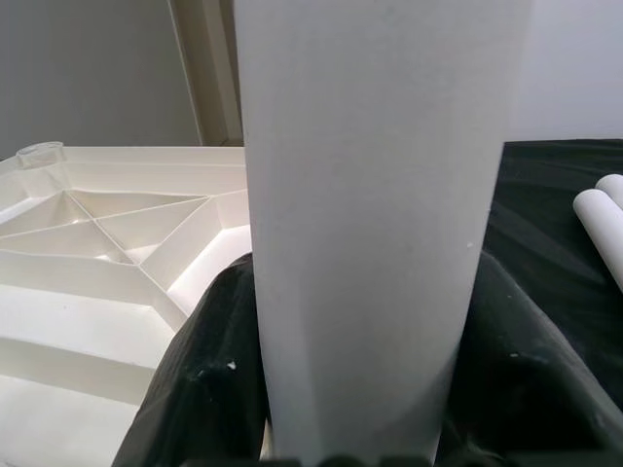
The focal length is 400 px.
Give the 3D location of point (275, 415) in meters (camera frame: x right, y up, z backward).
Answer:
(-0.006, -0.033, -0.068)

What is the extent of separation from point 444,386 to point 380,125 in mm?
43

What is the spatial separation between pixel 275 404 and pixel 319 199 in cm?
3.7

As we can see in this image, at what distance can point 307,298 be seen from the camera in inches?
2.21

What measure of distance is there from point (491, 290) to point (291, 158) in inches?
1.48

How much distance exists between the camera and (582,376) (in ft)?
0.18

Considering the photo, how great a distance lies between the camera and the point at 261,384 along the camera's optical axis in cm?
6.4

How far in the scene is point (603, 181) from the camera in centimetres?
31.9

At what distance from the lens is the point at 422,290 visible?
0.05 meters

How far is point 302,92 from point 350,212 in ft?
0.06

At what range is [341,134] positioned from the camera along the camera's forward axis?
5.0cm

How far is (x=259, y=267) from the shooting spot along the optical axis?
61mm

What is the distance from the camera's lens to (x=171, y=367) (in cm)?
5.7

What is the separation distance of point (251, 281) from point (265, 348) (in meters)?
0.01

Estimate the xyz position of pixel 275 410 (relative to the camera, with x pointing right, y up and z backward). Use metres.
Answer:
(-0.006, -0.031, -0.067)

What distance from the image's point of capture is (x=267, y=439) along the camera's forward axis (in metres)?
0.07

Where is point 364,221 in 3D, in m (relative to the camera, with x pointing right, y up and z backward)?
(0.007, 0.001, -0.052)

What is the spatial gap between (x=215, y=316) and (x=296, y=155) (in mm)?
29
